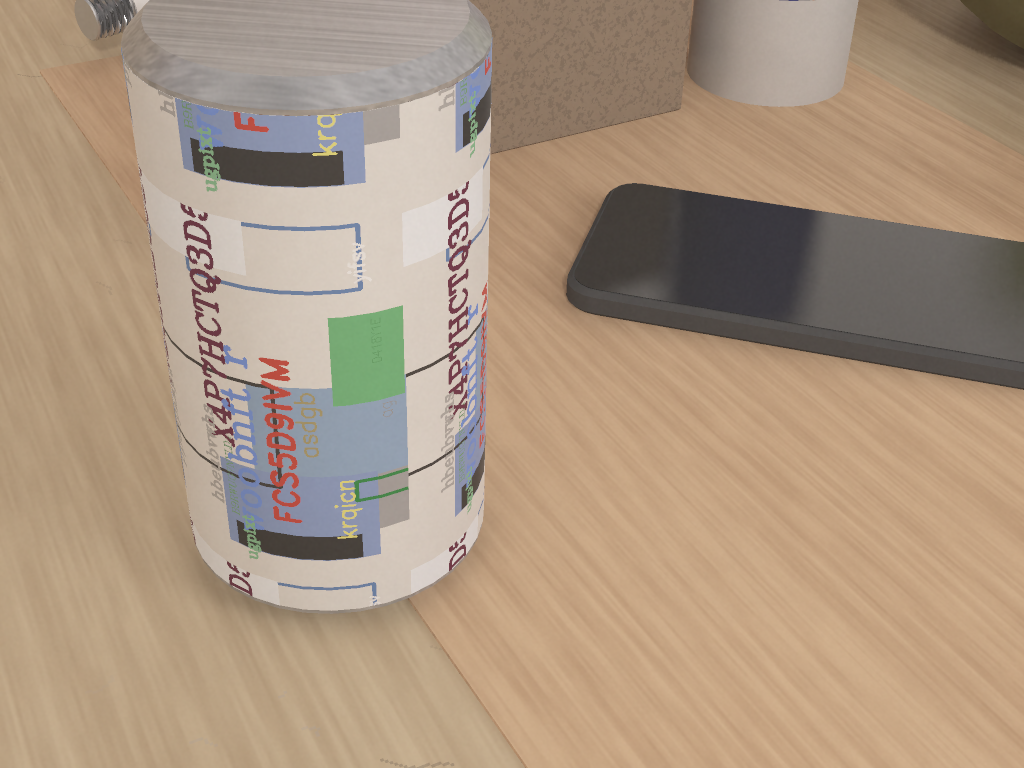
(1) The can at (x=321, y=283) is how far from the camera?
A) 24.3 cm B) 51.7 cm C) 11.5 cm
Solution: A
(2) What's the distance to the spot at (x=323, y=180) from the camera position?
A) 68.5 cm B) 23.2 cm C) 13.5 cm D) 39.8 cm
Solution: B
(3) For this image, determine the depth of the spot at (x=227, y=67).
A) 22.7 cm B) 43.4 cm
Solution: A
(4) camera to the spot at (x=420, y=401) distance pls
A) 16.1 cm B) 9.7 cm C) 44.4 cm D) 26.7 cm
Solution: D
(5) What is the depth value of the spot at (x=555, y=164)?
A) 46.8 cm B) 85.5 cm C) 285.8 cm D) 156.4 cm
Solution: A
(6) Tell me the distance between the spot at (x=227, y=67) and the can at (x=321, y=283).
A) 2.1 cm B) 7.6 cm C) 4.0 cm D) 1.1 cm
Solution: C
(7) Guess how far the spot at (x=652, y=91) is from the lens.
A) 49.3 cm B) 32.7 cm C) 21.7 cm
Solution: A
(8) I'd like the distance from the camera to the spot at (x=509, y=118).
A) 29.4 cm B) 46.8 cm
Solution: B
